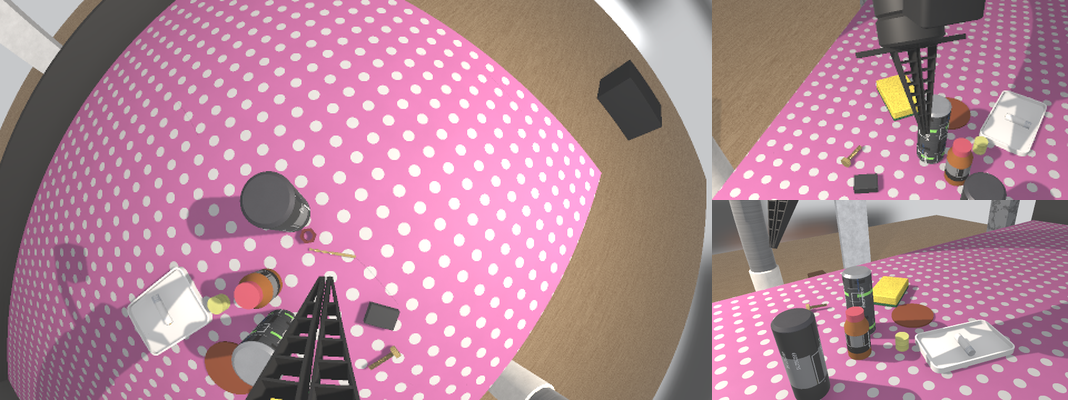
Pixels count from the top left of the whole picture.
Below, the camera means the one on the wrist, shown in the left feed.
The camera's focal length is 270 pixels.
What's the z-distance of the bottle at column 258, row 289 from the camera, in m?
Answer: 0.265
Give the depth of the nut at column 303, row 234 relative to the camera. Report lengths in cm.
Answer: 35.0
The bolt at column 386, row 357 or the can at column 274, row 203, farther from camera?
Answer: bolt
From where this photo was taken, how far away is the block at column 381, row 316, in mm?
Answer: 334
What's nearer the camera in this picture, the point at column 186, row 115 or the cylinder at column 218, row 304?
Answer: cylinder at column 218, row 304
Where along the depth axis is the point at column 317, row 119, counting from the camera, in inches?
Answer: 15.1
